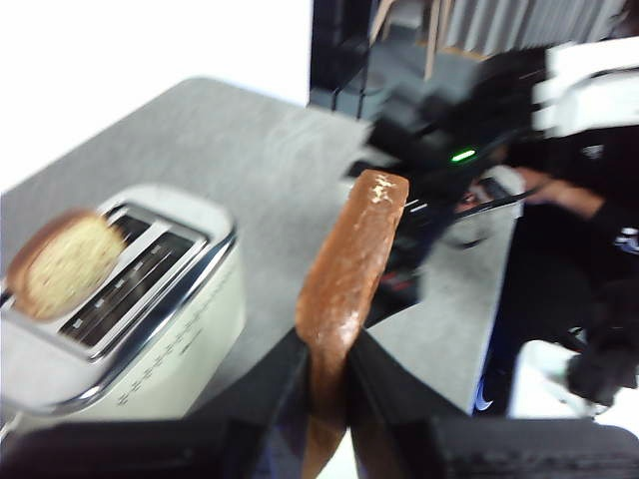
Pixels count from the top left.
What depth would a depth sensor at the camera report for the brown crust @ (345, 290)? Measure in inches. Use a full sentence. The camera's distance to the brown crust @ (345, 290) comes out to 4.2 inches.
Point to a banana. I don't see the banana anywhere in the frame.
